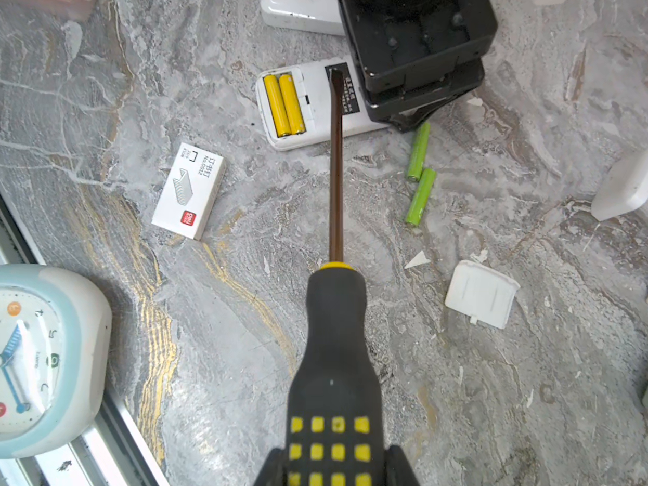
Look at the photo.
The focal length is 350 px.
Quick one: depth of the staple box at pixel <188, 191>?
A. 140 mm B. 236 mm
B
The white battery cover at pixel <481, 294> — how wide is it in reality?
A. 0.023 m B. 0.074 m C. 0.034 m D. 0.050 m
D
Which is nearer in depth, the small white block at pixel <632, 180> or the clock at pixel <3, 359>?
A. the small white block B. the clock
B
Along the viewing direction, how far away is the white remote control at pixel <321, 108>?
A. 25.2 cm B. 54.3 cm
A
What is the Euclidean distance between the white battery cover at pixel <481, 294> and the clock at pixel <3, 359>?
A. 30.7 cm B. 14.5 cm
A
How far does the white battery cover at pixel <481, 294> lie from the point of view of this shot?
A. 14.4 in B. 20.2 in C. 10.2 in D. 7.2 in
C
